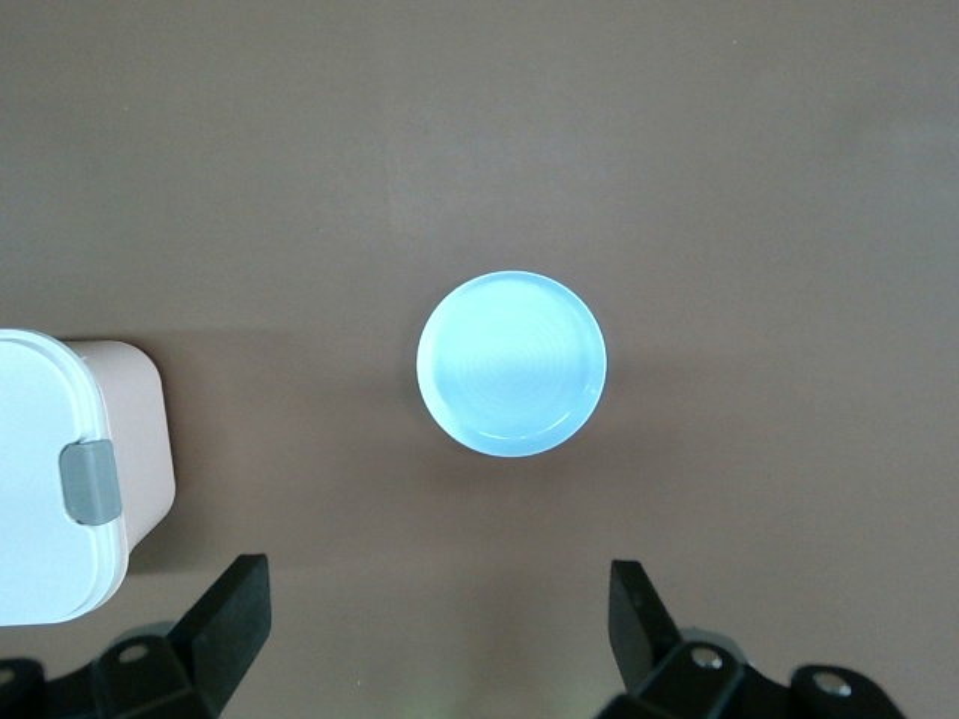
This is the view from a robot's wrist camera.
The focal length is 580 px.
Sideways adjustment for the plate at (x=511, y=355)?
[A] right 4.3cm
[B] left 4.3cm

A

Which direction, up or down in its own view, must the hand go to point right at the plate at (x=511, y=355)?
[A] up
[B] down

A

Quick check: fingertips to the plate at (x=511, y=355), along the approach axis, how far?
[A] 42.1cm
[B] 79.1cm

A

